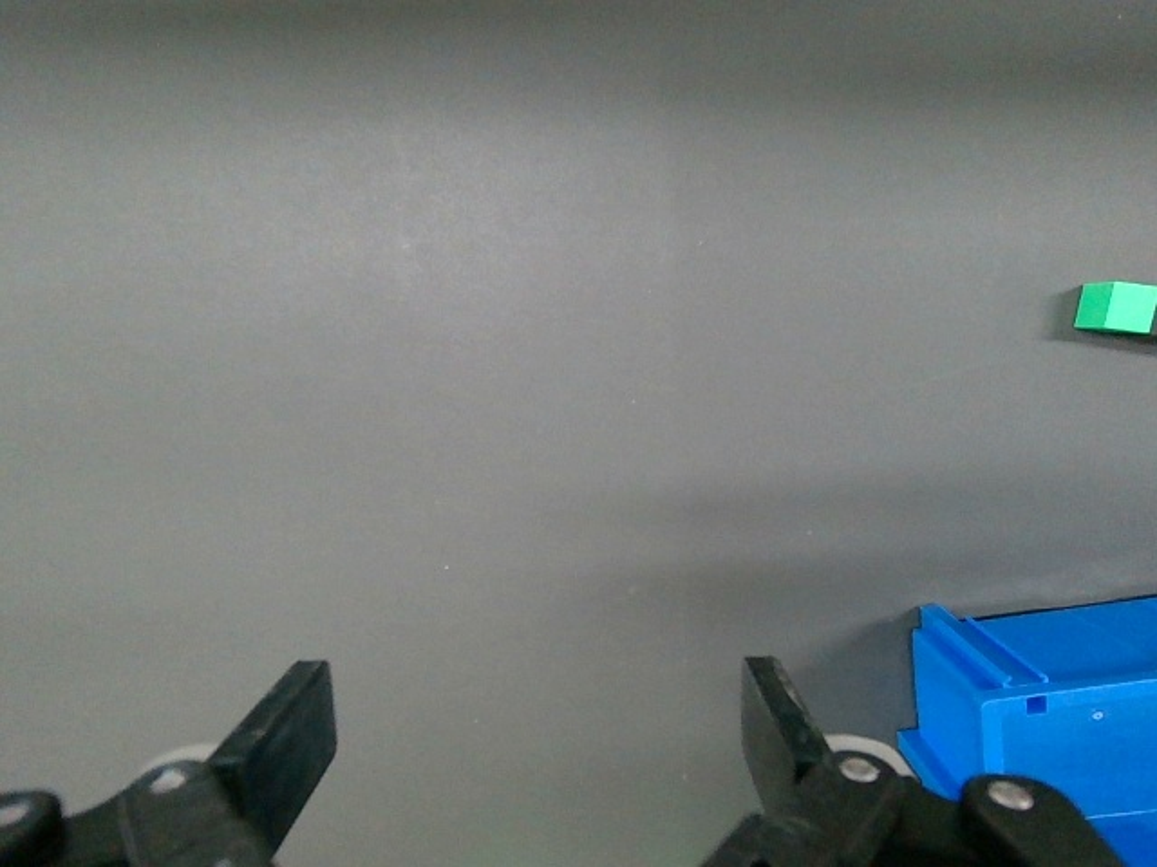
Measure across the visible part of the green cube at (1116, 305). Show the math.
Real size ≈ 3.7 cm
Opposite edges: (1114, 330), (1118, 282)
Apparent size = √((1118 - 1114)² + (330 - 282)²) = 48 px
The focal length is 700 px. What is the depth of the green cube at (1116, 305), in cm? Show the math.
Depth = focal length × real size / apparent size = 700 × 3.7 / 48 = 54.0 cm
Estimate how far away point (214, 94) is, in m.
0.539
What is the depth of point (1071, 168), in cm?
54.2
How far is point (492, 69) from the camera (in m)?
0.534
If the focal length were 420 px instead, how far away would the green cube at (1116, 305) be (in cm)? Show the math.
Depth = focal length × real size / apparent size = 420 × 3.7 / 48 = 32.4 cm
